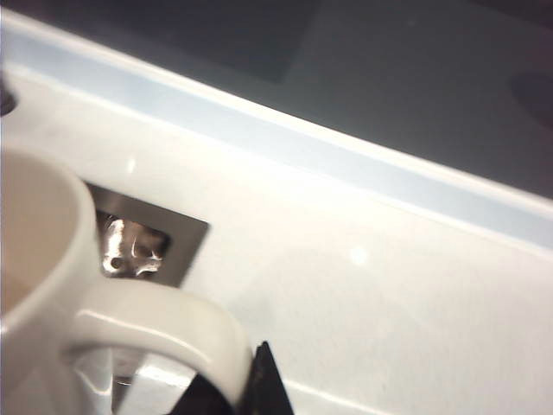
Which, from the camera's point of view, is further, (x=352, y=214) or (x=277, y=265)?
(x=352, y=214)

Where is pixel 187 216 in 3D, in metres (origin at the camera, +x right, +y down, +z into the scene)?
(-0.084, 0.009, 0.354)

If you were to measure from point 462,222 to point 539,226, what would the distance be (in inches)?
2.90

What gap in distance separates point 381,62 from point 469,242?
209 millimetres

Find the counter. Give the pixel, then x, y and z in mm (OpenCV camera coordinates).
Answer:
(363, 286), at (73, 71, 348)

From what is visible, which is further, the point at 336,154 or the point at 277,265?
the point at 336,154

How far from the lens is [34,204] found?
0.102 metres

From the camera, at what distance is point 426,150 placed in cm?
38.8

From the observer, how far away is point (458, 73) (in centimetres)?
32.8

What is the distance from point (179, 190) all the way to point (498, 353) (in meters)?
0.316

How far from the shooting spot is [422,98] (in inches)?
13.79

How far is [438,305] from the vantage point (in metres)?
0.352

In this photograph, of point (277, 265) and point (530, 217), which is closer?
point (277, 265)

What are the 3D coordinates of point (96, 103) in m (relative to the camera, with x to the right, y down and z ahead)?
(-0.196, -0.109, 0.419)

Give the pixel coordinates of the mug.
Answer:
(52, 277)

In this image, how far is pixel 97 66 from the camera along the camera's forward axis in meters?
0.389

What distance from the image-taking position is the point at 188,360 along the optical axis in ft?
0.260

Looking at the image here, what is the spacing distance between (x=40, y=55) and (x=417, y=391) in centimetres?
46.3

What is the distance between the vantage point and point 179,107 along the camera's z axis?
0.399 meters
